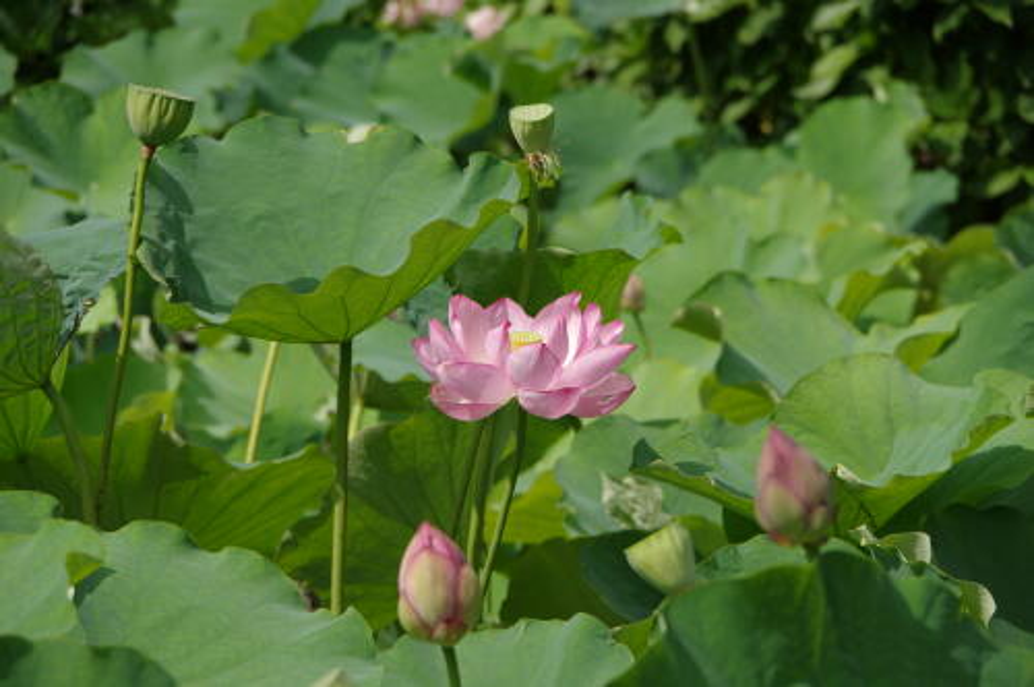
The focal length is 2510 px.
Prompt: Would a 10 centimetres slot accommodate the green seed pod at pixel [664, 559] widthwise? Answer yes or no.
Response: yes

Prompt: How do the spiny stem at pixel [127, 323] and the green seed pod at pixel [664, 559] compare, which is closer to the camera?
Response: green seed pod

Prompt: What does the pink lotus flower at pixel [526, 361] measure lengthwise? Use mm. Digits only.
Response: 193

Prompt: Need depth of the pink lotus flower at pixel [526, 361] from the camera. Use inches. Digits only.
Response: 91.3

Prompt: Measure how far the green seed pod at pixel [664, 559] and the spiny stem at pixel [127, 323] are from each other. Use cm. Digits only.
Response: 72.4

